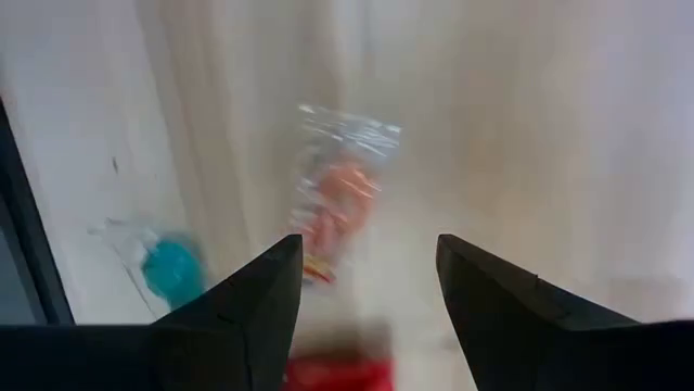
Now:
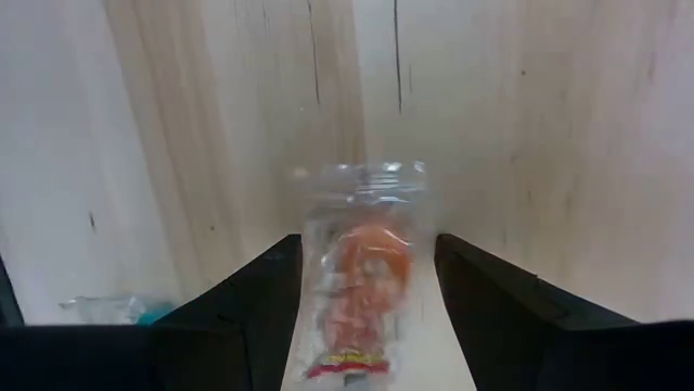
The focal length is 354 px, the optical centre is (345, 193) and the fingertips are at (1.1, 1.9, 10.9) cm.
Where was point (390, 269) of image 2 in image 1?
[355, 201]
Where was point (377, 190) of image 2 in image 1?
[358, 139]
